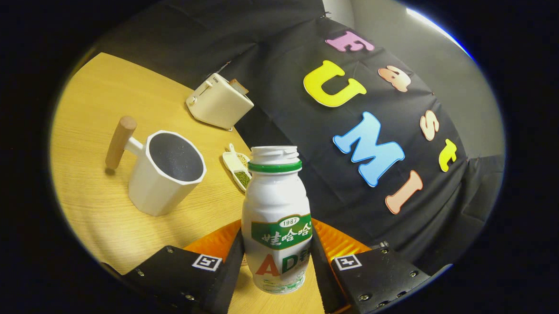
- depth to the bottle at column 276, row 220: 9 centimetres
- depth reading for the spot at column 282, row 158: 10 centimetres
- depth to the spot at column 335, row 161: 68 centimetres
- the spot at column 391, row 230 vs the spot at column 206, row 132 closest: the spot at column 206, row 132
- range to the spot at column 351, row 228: 66 centimetres
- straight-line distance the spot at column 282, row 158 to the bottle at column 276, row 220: 4 centimetres
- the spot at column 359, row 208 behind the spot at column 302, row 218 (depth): 56 centimetres
